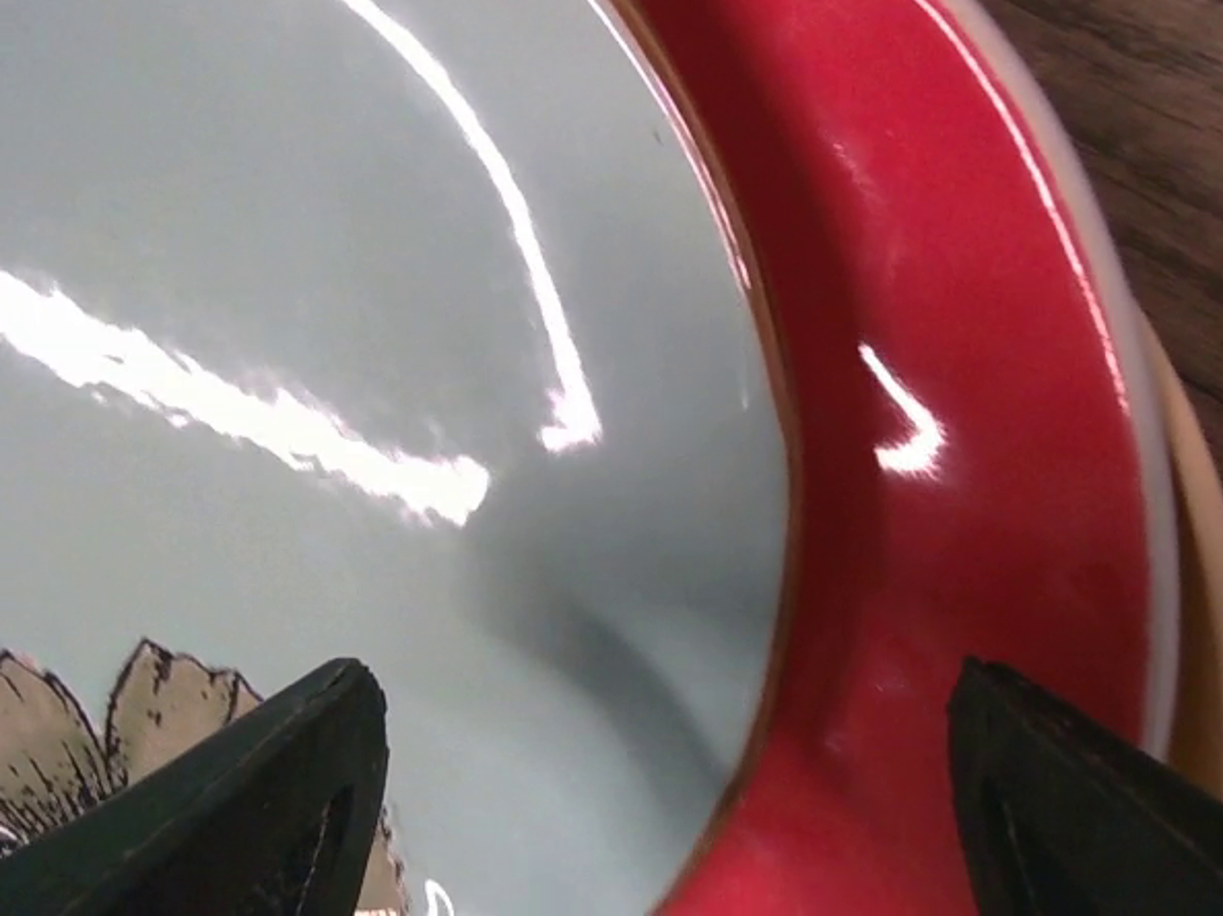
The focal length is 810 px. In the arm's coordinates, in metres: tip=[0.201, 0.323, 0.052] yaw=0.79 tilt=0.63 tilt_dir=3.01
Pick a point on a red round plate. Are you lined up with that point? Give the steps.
Red round plate: pixel (986, 514)
Where the gripper would land if lowered vertically: (697, 691)
Offset right in the image ≈ 0.035 m
Offset up in the image ≈ 0.024 m
Image right, in the arm's axes = (cos(yaw), sin(yaw)) = (cos(0.79), sin(0.79)) = (0.704, 0.710)
Image up, in the arm's axes = (-sin(yaw), cos(yaw)) = (-0.710, 0.704)
Move = offset right × image right + offset up × image up = 0.035 × (0.704, 0.710) + 0.024 × (-0.710, 0.704) = (0.008, 0.042) m
Target = tip + move = (0.201, 0.323) + (0.008, 0.042) = (0.209, 0.365) m
Distance to move = √(0.008² + 0.042²) = 0.043 m
Lined up (within 0.02 m)? 0.043 ≥ 0.02, so no
